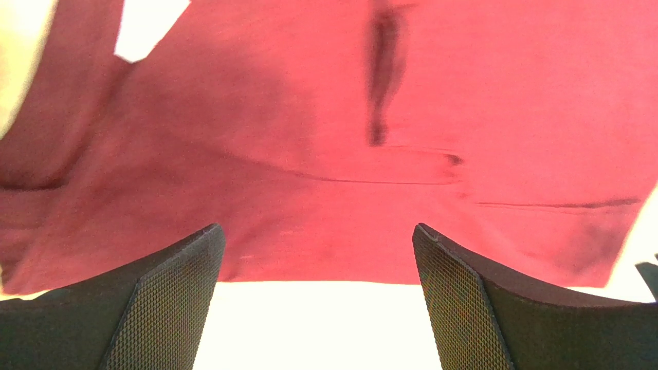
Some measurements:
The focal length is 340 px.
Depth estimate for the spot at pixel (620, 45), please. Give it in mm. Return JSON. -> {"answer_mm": 297}
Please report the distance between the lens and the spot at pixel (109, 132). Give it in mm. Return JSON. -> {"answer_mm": 156}
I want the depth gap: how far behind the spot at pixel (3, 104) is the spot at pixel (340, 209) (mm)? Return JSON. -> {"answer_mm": 94}
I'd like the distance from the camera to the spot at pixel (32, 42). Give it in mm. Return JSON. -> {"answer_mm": 135}
